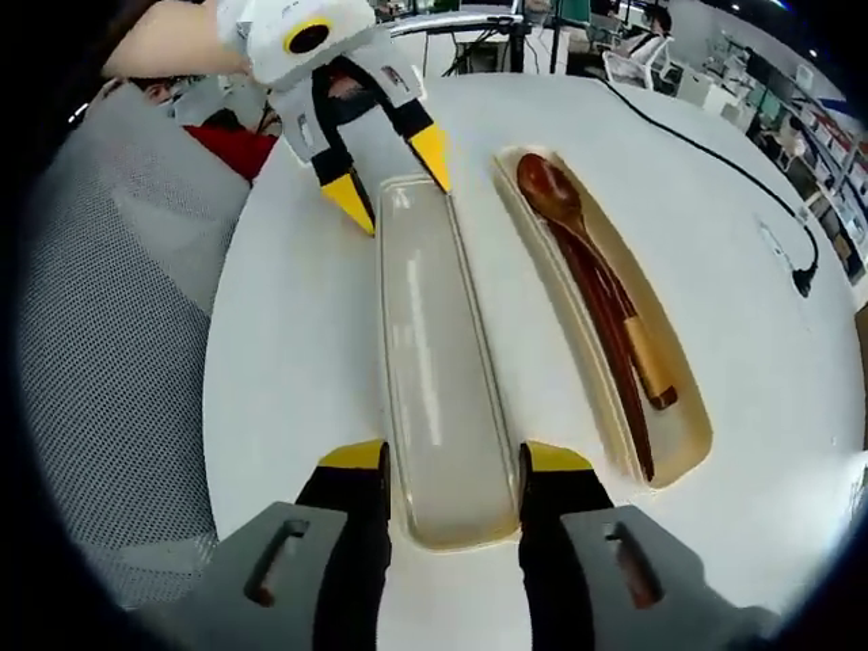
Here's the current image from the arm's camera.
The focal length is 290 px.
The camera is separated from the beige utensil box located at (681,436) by 3.8 inches.
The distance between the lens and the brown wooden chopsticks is 5.5 inches.
